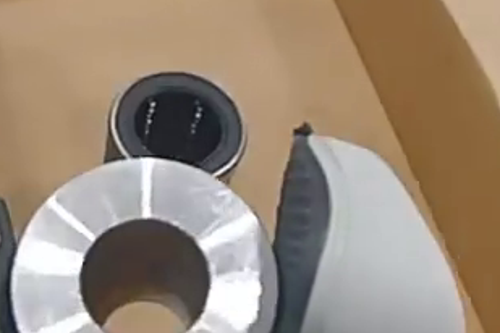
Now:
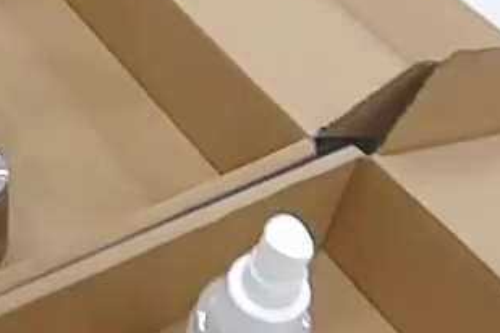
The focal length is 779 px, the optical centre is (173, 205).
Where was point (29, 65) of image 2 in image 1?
[293, 125]
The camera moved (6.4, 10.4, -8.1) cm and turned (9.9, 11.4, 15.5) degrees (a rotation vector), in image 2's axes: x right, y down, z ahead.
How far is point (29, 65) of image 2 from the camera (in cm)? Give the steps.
In image 1: (293, 125)
Lens distortion: small
Without the rotation = (293, 125) rotated by (-9.9, -11.4, -15.5) degrees = (131, 251)
Shift in y = 251 − 65 = 186 px
Pixels from centre = 251 − 205 = 46 px
Depth = (focal length × move down − pixels from centre × move ahead) / shift = (779 × 10.4 − 46 × (-8.1)) / 186 = (8101.6 − (-372.6)) / 186 = 8474.2 / 186 = 45.6 cm
